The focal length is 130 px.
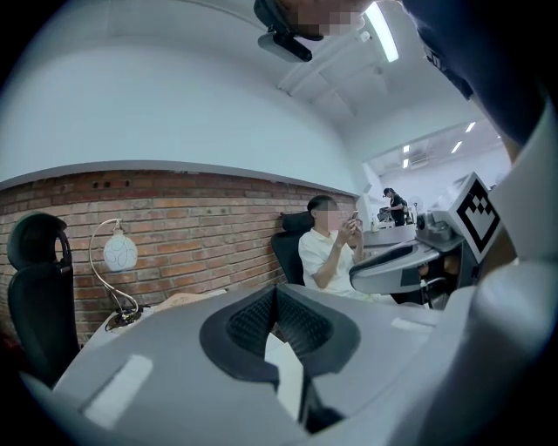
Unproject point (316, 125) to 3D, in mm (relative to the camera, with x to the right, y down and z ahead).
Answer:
(599, -1381, 1631)

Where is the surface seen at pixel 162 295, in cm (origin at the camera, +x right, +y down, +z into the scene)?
(-55.9, 37.3, 48.0)

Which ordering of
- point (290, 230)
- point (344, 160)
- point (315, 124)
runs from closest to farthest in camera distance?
1. point (290, 230)
2. point (315, 124)
3. point (344, 160)

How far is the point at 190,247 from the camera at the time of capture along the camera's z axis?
24.41 inches

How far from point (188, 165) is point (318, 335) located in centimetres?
78.4

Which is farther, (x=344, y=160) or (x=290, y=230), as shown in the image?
(x=344, y=160)

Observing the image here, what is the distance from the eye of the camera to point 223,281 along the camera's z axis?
69.4 cm

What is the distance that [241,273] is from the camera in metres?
0.775

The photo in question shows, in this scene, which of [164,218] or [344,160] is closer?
[164,218]

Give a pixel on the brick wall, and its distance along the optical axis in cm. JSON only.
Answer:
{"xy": [173, 227], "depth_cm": 58.3}

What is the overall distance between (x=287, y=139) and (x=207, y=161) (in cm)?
79.2

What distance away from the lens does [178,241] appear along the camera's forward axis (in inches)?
23.11

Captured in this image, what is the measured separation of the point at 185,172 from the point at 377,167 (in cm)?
571.1

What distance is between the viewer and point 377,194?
3.561 m

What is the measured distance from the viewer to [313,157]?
52.36 inches

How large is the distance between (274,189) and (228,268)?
2.266 ft

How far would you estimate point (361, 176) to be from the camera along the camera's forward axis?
2.237 meters

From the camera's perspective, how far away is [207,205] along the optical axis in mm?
714
